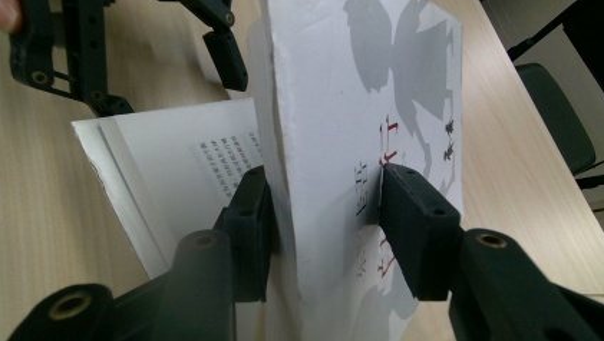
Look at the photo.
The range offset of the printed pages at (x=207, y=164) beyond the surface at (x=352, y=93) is 6.3 centimetres.
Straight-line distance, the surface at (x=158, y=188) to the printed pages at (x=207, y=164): 2.6 centimetres.
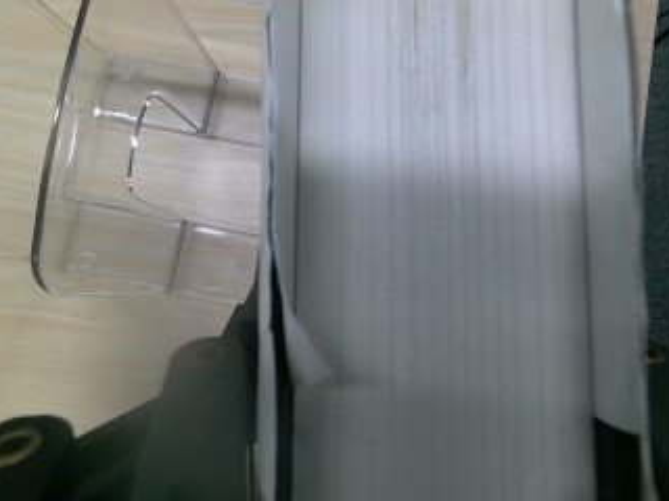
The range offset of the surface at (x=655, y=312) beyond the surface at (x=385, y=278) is 80.9 centimetres.
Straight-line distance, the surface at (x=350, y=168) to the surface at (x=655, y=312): 104.2 centimetres.
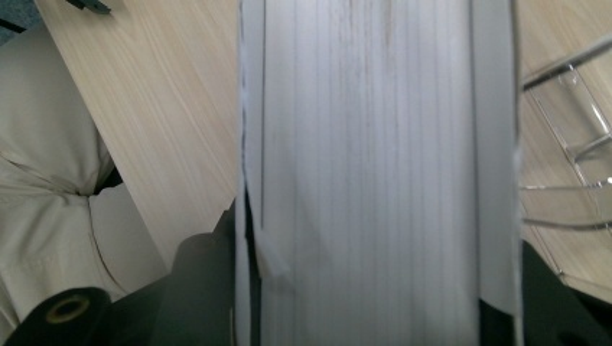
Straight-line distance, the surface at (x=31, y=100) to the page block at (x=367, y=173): 46.0 centimetres.
